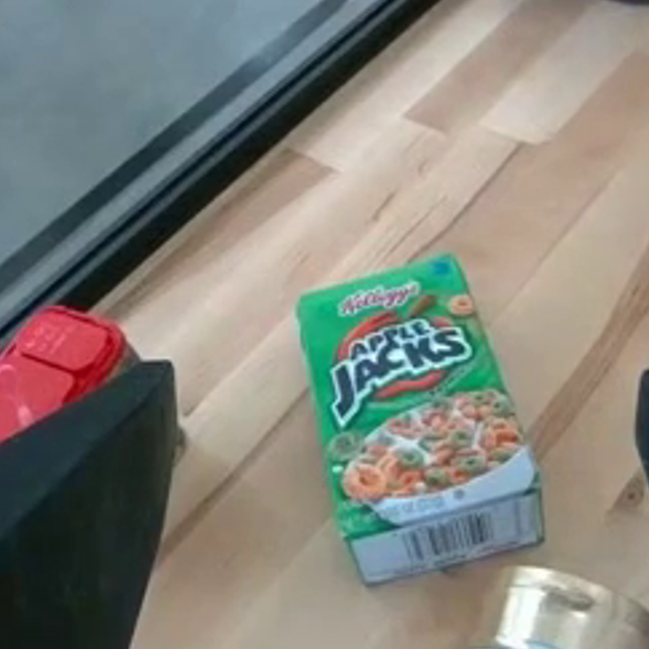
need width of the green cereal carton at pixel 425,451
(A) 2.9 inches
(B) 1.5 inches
A
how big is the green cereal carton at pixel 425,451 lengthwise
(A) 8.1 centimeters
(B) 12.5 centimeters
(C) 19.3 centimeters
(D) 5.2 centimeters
B
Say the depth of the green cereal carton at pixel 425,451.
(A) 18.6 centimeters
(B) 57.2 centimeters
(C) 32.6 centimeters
C
